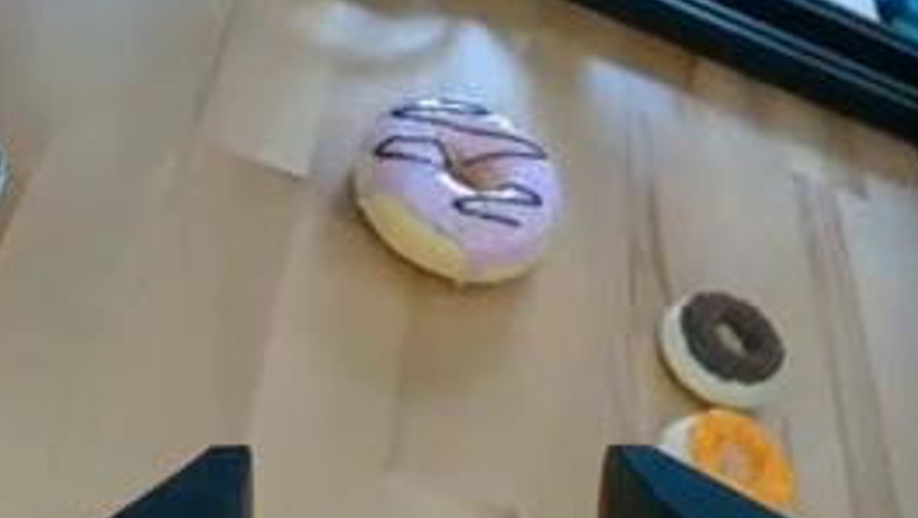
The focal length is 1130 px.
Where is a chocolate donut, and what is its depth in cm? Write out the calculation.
Position in the image: (718, 332)
Edge pixels: (663, 320), (775, 376)
Apparent size = √((775 − 663)² + (376 − 320)²) = 125 px
Physical size ≈ 4.7 cm
Depth = focal length × physical size ÷ apparent size = 1130 × 4.7 ÷ 125 = 42.5 cm
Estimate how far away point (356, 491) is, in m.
0.356
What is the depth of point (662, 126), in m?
0.537
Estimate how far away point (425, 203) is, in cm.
40.8
